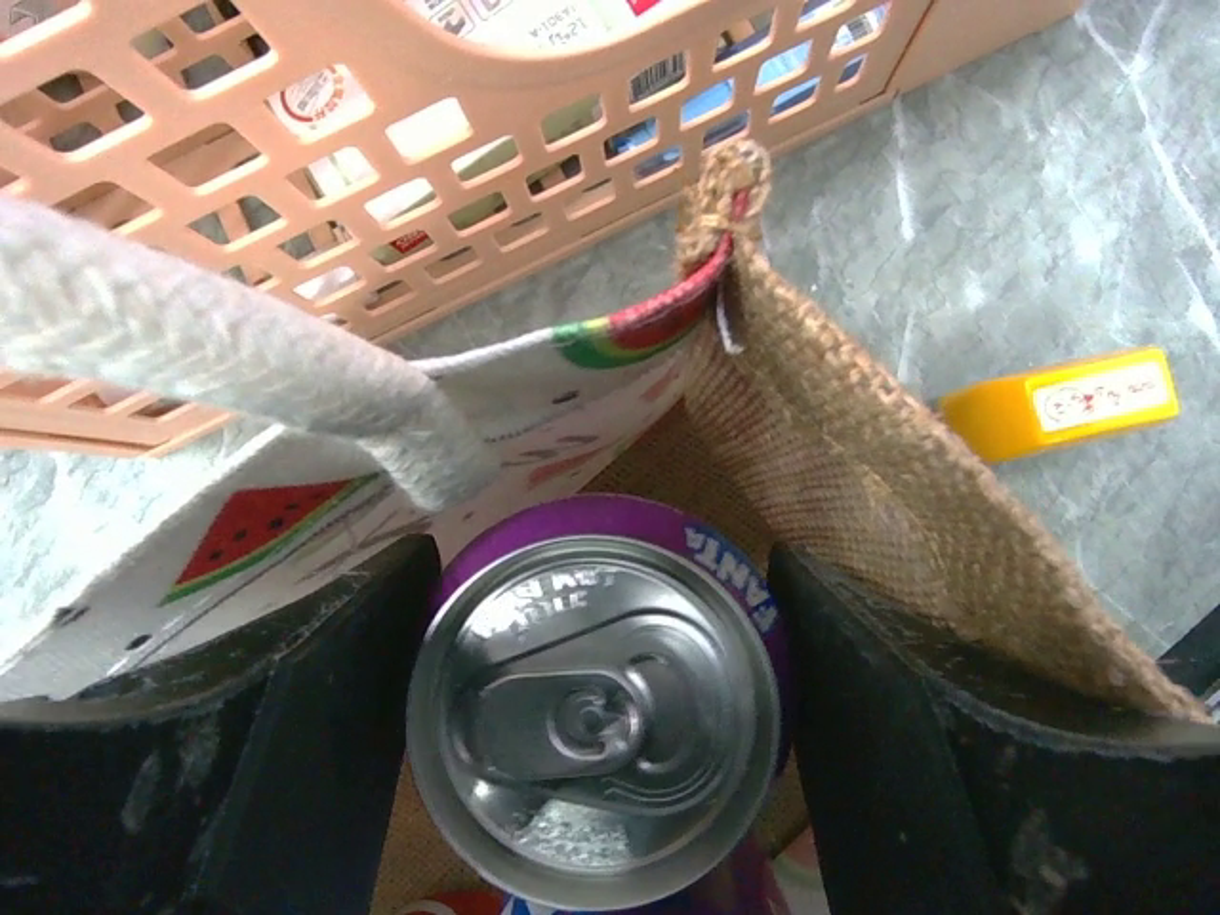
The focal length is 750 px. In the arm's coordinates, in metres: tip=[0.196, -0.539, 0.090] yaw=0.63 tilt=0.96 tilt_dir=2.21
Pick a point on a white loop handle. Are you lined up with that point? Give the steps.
White loop handle: at (100, 305)
Where the gripper would land if it went straight down: (614, 556)
Gap right in the image ≈ -0.028 m
Gap up in the image ≈ 0.019 m
Image right, in the arm's axes = (cos(yaw), sin(yaw)) = (cos(0.63), sin(0.63)) = (0.808, 0.589)
Image up, in the arm's axes = (-sin(yaw), cos(yaw)) = (-0.589, 0.808)
Move = gap right × image right + gap up × image up = -0.028 × (0.808, 0.589) + 0.019 × (-0.589, 0.808) = (-0.034, -0.001) m
Target = tip + move = (0.196, -0.539) + (-0.034, -0.001) = (0.162, -0.540) m
Distance to move = √((-0.034)² + (-0.001)²) = 0.034 m
Lined up (within 0.02 m)? 0.034 ≥ 0.02, so no
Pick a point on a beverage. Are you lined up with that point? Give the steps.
Beverage: at (595, 738)
Where the gripper would land if it went straight down: (614, 556)
Gap right in the image ≈ -0.001 m
Gap up in the image ≈ -0.024 m
Image right, in the arm's axes = (cos(yaw), sin(yaw)) = (cos(0.63), sin(0.63)) = (0.808, 0.589)
Image up, in the arm's axes = (-sin(yaw), cos(yaw)) = (-0.589, 0.808)
Move = gap right × image right + gap up × image up = -0.001 × (0.808, 0.589) + (-0.024) × (-0.589, 0.808) = (0.013, -0.020) m
Target = tip + move = (0.196, -0.539) + (0.013, -0.020) = (0.209, -0.559) m
Distance to move = √(0.013² + (-0.020)²) = 0.024 m
Lined up (within 0.02 m)? 0.024 ≥ 0.02, so no
